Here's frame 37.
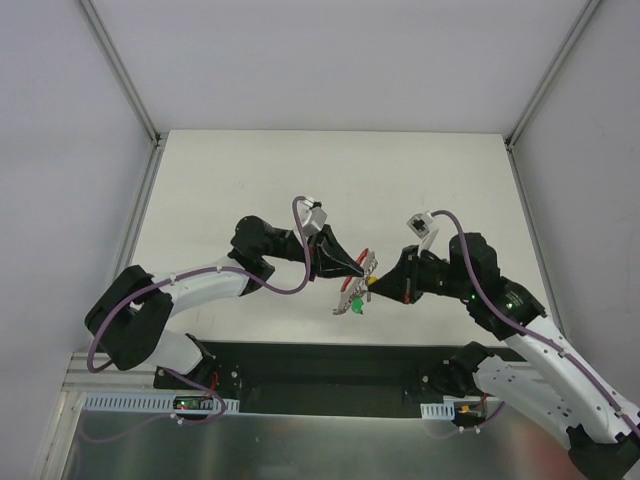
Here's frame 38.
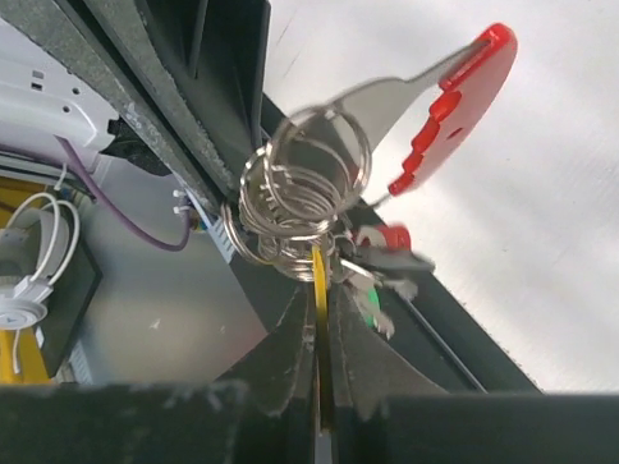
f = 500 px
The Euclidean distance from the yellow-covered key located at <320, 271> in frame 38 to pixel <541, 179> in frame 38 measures 24.6 centimetres.
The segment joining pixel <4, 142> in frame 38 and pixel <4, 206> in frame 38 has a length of 186.2 centimetres.
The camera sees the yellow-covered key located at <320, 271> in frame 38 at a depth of 14.3 centimetres.
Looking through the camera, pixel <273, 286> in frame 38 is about 49.6 centimetres away.
